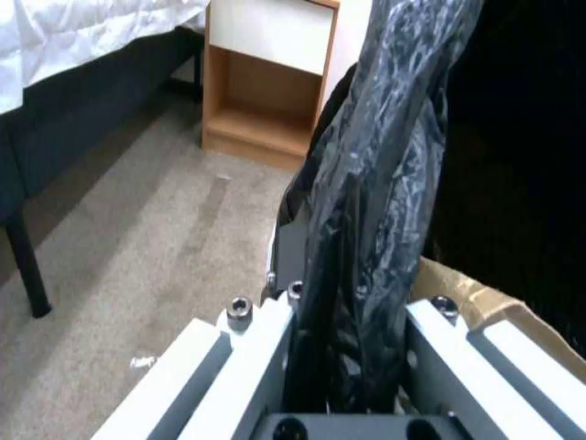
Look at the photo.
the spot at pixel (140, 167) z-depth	90.2 centimeters.
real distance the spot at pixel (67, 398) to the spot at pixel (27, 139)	29.0 centimeters.
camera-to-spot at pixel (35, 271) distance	49.8 centimeters.
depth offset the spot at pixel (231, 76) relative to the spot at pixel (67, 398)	78.9 centimeters.
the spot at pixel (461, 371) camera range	6.6 centimeters.
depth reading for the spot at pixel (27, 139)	40.6 centimeters.
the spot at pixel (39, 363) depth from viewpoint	47.2 centimeters.
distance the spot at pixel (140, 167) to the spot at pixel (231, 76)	51.2 centimeters.
